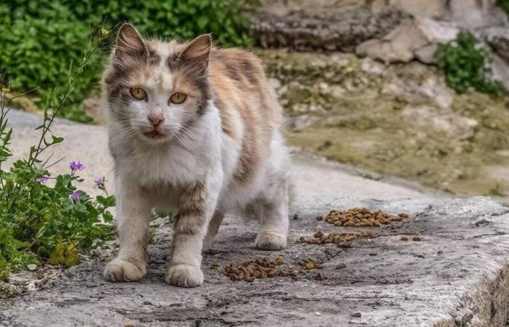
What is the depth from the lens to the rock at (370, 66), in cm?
1162.5
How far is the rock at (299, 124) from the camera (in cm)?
1066.4
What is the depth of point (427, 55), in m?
11.70
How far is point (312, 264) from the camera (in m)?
4.38
